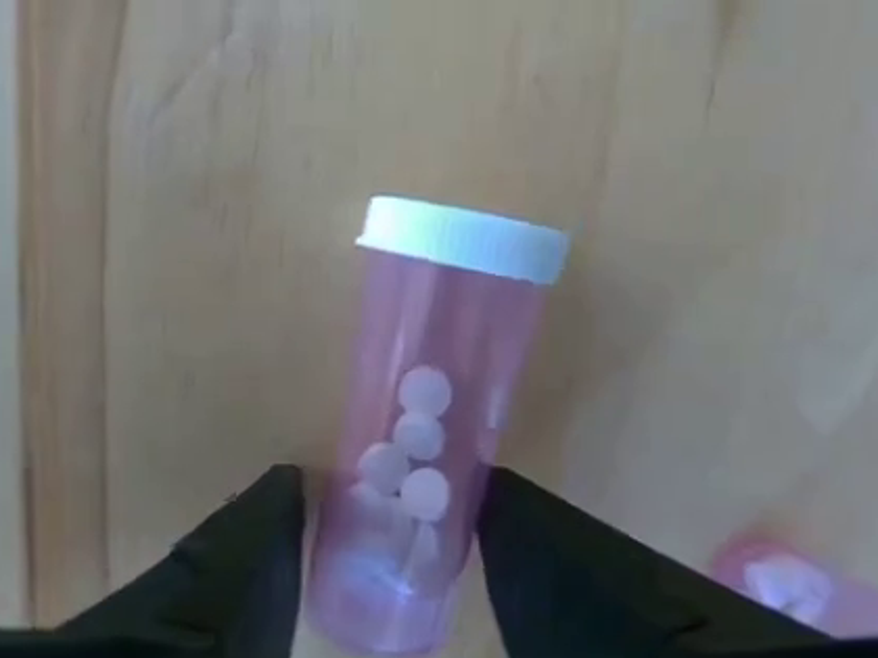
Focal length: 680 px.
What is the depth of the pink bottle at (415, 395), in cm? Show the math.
True span ≈ 6.7 cm
Endpoints: (339, 643), (473, 212)
Span in pixels = √((473 − 339)² + (643 − 212)²) = 451 px
Distance = focal length × true span ÷ span in pixels = 680 × 6.7 ÷ 451 = 10.1 cm
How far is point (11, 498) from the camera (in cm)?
11.4
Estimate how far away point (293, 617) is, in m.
0.093
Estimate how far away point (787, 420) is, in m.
0.136
